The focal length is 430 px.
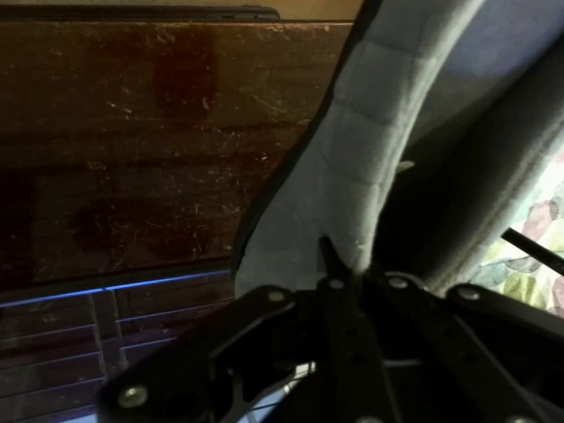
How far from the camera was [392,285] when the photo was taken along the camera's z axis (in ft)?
0.418

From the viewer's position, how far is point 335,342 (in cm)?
9.4

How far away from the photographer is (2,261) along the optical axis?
0.451 metres

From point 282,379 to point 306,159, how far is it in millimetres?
74

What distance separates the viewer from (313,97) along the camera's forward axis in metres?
0.484

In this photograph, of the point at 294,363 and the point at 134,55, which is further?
the point at 134,55

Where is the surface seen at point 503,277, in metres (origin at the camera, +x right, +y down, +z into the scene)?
(0.567, 0.169, 1.128)

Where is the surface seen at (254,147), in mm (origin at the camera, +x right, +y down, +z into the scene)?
(-31, -73, 489)

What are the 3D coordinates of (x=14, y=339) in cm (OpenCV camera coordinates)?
(-31.6, 15.1, 49.6)

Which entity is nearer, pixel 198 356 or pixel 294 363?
pixel 198 356

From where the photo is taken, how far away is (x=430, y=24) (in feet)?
0.368

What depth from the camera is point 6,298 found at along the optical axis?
31.8cm

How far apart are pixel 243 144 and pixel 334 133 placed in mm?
356

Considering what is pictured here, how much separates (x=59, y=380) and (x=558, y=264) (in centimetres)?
57.7

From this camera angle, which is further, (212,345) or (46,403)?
(46,403)

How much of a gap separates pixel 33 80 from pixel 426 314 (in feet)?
1.347

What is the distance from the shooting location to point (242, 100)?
460 mm

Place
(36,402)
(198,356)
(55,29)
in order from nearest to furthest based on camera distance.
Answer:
(198,356) < (55,29) < (36,402)

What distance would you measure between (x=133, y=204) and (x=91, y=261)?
84 millimetres

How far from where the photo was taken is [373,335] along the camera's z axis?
9.7cm

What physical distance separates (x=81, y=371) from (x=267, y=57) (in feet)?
1.480

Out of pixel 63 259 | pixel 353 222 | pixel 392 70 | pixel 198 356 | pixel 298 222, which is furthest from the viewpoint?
pixel 63 259

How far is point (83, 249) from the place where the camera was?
1.561ft
